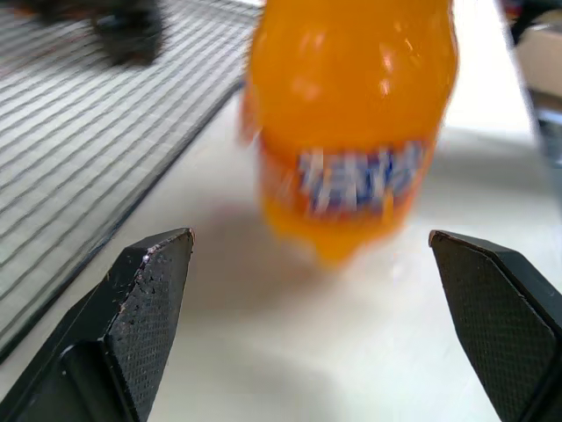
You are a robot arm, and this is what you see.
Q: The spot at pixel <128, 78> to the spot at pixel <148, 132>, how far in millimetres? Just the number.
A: 67
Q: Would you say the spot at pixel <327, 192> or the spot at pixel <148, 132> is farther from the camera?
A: spot at pixel <148, 132>
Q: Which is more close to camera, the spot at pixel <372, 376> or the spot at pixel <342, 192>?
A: spot at pixel <342, 192>
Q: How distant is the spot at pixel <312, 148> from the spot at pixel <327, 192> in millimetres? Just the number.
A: 14
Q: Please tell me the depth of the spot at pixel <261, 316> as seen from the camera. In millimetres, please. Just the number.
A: 142
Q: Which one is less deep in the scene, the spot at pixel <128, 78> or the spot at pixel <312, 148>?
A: spot at pixel <312, 148>
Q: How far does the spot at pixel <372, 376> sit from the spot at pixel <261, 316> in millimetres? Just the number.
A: 48
